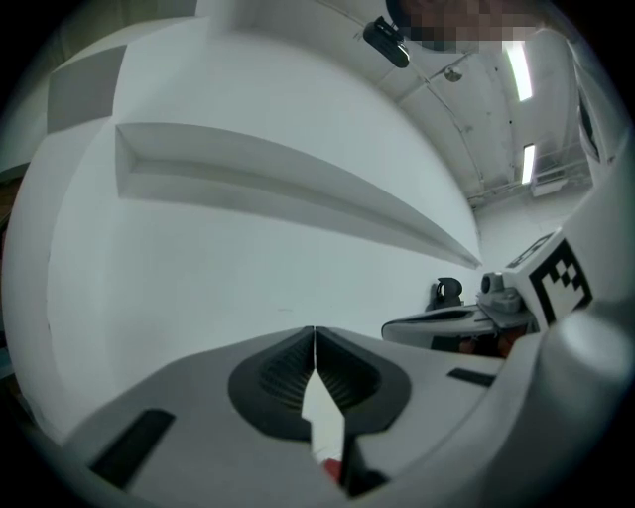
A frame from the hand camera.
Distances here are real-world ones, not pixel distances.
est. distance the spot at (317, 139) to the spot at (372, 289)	61.5cm
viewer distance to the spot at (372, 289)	63.4cm
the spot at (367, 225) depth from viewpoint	67.6cm
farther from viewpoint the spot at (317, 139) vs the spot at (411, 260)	The spot at (411, 260)
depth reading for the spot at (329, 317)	50.7cm
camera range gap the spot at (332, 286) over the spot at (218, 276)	17.4cm
